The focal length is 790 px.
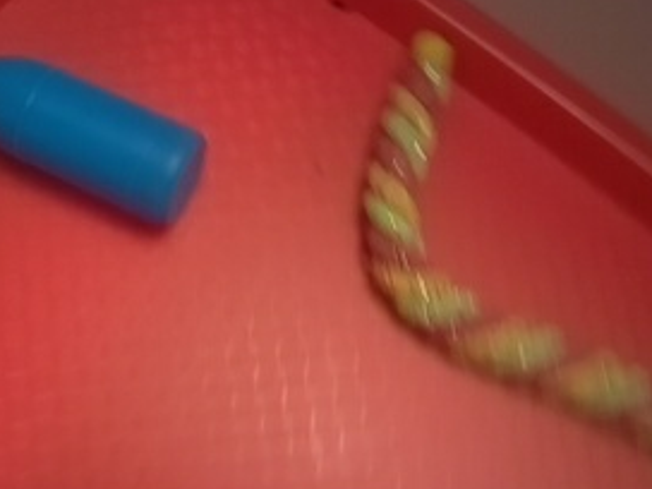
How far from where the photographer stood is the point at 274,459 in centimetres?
25.7

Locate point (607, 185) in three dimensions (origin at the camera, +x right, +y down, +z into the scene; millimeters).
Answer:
(100, -21, 304)

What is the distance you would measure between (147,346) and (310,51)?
125 millimetres

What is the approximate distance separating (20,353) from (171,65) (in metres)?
0.12

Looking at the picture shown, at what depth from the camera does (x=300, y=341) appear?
26.9cm

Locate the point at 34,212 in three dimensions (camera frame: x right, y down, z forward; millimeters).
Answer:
(-100, -12, 266)

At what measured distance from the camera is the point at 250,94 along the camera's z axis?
0.29 m

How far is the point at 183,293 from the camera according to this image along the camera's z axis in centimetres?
26.7

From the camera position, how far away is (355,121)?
29.7cm

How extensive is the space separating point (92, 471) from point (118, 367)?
0.04 meters

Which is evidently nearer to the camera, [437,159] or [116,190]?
[116,190]

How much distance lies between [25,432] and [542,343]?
0.573 ft

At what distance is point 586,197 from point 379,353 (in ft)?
0.31

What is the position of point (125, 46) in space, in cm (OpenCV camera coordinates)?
(-7.2, -7.4, 29.1)

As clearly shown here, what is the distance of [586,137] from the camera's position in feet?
0.99

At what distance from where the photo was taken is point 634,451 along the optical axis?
0.913ft

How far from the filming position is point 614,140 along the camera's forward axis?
0.30 m

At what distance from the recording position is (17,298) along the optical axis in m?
0.26

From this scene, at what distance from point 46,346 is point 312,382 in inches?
3.56
